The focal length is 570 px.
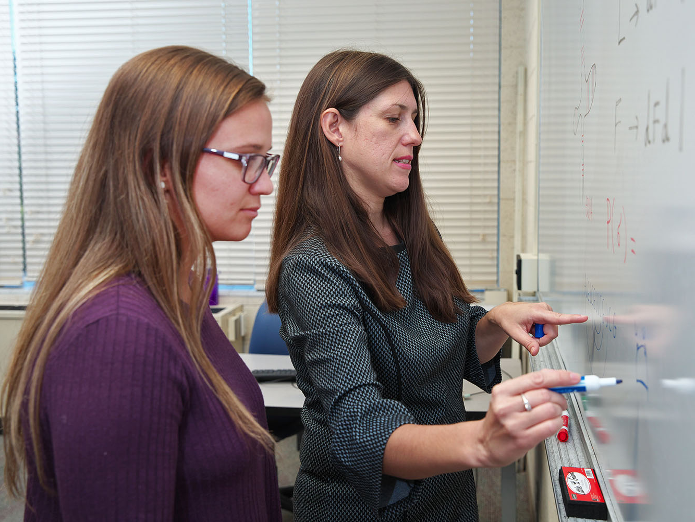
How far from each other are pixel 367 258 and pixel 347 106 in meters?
0.32

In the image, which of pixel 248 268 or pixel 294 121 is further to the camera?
pixel 248 268

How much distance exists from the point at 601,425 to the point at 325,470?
524 millimetres

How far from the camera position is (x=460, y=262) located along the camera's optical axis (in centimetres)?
368

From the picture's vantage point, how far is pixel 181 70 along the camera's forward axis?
79cm

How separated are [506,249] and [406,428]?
2971 millimetres

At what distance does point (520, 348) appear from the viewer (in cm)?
312

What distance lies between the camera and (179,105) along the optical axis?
772 millimetres

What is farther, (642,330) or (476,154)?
(476,154)

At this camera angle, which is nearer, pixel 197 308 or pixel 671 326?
pixel 671 326

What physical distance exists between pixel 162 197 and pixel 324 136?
0.48 meters

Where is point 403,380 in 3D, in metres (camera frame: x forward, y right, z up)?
(1.08, 0.11, -0.22)

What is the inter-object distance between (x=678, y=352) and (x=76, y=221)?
75 centimetres

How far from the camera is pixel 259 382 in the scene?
2.39 meters

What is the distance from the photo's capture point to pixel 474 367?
1.35m

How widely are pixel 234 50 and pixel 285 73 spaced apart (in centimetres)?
38

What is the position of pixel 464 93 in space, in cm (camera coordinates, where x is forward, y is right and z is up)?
(355, 73, 104)

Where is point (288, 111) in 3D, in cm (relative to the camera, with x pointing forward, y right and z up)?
(367, -38, 95)

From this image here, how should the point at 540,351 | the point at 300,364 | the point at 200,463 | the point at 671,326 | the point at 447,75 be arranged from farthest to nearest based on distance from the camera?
the point at 447,75, the point at 540,351, the point at 300,364, the point at 200,463, the point at 671,326

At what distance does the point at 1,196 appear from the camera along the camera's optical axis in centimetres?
390

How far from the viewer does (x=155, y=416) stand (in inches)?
26.9

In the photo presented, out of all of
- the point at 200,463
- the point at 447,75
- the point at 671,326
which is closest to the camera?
the point at 671,326

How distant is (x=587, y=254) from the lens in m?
1.18
